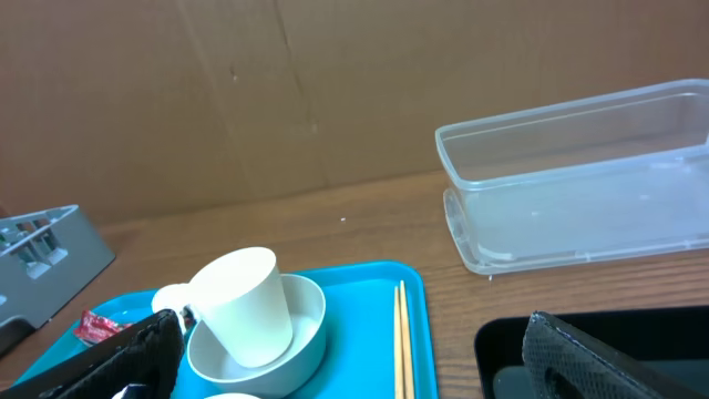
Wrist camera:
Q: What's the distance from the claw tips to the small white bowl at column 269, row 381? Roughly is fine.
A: The small white bowl at column 269, row 381 is located 21 centimeters from the end effector's fingertips.
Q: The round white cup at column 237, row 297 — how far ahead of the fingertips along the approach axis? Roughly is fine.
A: The round white cup at column 237, row 297 lies ahead of the gripper tips, along the gripper axis, by 14 centimeters.
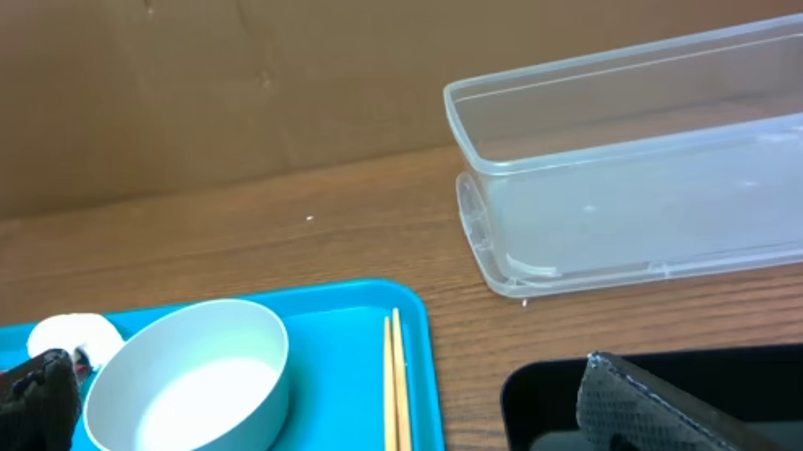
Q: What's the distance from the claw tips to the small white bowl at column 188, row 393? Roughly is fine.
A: The small white bowl is located 29 centimeters from the end effector's fingertips.
